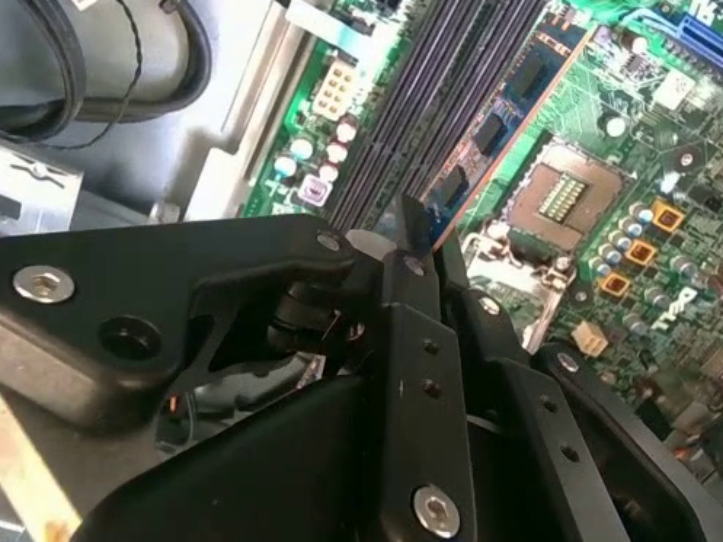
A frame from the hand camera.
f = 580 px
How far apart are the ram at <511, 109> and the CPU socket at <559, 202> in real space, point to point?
~115 millimeters
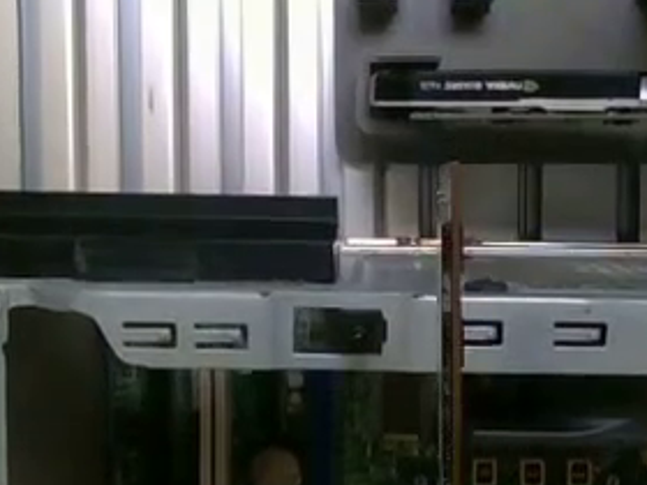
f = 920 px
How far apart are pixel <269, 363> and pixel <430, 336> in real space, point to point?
~35 millimeters
